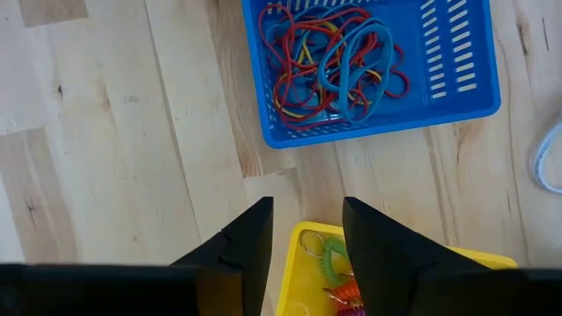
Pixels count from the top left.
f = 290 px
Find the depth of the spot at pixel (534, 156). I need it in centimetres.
about 24.5 cm
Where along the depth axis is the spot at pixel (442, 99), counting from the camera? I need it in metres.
about 0.218 m
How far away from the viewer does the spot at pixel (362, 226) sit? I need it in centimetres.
about 8.4 cm
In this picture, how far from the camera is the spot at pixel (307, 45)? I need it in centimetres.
about 22.4 cm
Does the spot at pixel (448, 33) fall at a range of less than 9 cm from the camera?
no
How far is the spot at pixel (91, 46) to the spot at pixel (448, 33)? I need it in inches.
about 10.5 in
